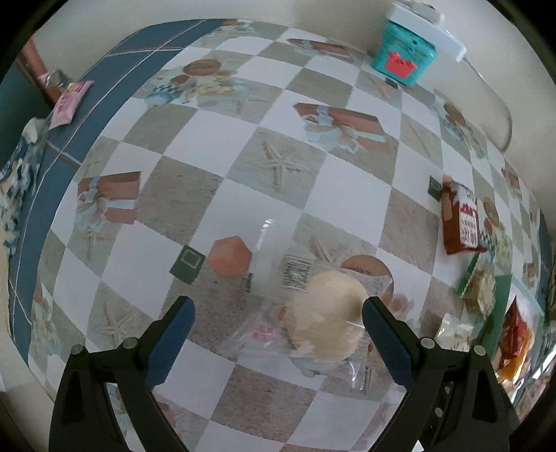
In camera coordinates, the spot at pixel (428, 145) has a depth of 19 cm.
The distance from the camera to the spot at pixel (449, 195) is 16 cm.
The distance separating the spot at pixel (449, 195) and the spot at pixel (428, 145) is roughly 7 cm.
Seen from the camera, the spot at pixel (438, 158) lies at a depth of 19 cm.
The camera sees the spot at pixel (203, 84) at a depth of 18 cm.
The segment joining the spot at pixel (438, 158) and the spot at pixel (362, 314) has a length of 21 cm.
Relative to the camera, the spot at pixel (399, 168) sits at a depth of 18 cm.
Measured from the camera, the closer of the spot at pixel (453, 195) and the spot at pixel (362, 314) is the spot at pixel (362, 314).
